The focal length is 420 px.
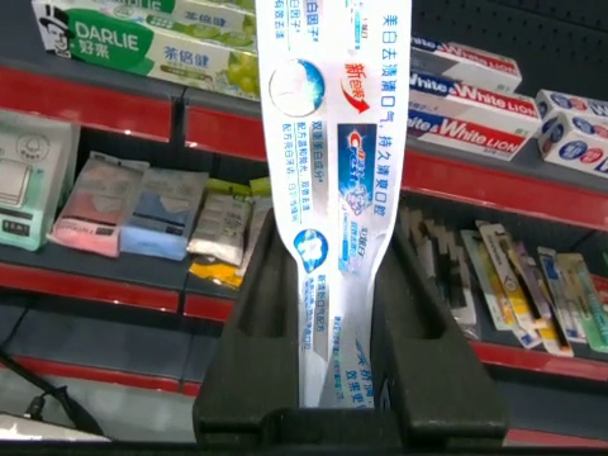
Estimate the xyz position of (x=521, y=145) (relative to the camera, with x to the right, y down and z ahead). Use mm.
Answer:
(224, -86, 441)

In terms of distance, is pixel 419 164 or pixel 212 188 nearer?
pixel 419 164

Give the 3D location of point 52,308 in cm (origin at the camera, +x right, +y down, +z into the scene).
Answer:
(-64.5, 20.6, 103.8)

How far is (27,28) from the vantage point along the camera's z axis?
42.1cm

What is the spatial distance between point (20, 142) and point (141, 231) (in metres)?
0.250

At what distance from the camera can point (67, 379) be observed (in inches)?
40.39

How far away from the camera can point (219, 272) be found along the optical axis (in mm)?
759

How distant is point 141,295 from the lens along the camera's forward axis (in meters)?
0.733

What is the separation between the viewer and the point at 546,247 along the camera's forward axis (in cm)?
98.4

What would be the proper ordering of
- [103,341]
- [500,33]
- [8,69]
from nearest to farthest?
1. [8,69]
2. [500,33]
3. [103,341]

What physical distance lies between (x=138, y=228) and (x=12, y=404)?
62.8 cm

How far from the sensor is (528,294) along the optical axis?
0.861m

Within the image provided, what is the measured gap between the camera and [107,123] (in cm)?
40.4

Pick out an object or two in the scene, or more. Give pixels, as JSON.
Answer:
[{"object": "long blue-and-white toothpaste box", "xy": [326, 152]}]

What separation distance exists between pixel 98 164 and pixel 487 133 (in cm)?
69.5

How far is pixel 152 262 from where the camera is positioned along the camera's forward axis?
0.748 meters

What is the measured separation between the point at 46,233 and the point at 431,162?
0.656m

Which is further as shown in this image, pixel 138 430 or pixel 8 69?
pixel 138 430
